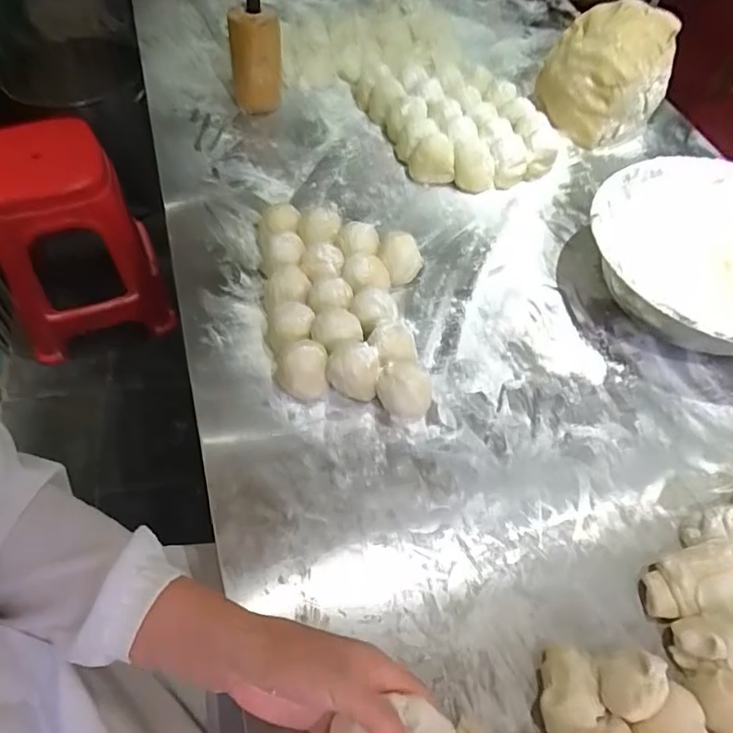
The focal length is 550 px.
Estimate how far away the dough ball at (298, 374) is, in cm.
53.9
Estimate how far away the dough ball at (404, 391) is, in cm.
52.9
